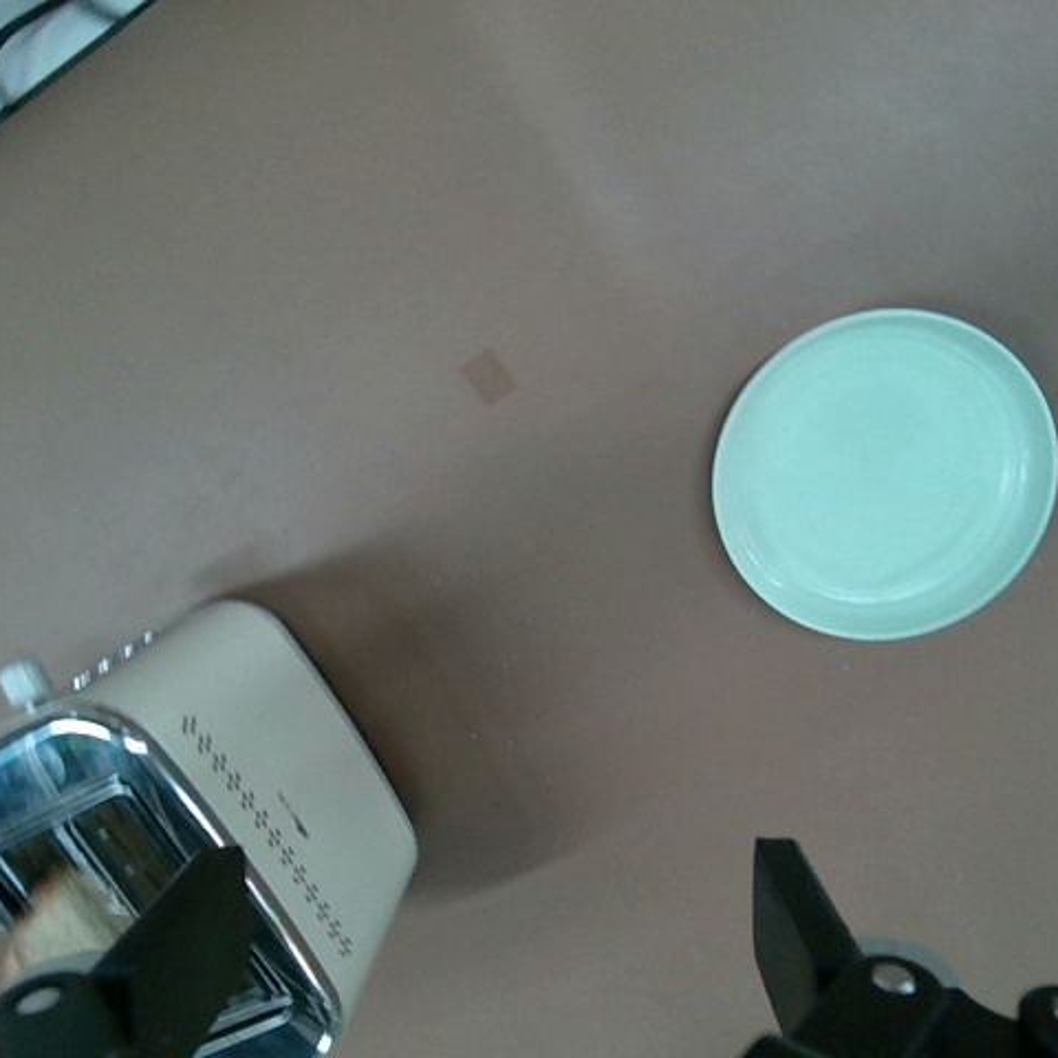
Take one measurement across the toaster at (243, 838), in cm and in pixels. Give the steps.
Physical span ≈ 27.3 cm
Endpoints: (2, 682), (385, 931)
Apparent span = √((385 - 2)² + (931 - 682)²) = 457 px
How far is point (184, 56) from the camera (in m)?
0.506
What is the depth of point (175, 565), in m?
0.599
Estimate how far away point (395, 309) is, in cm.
53.2
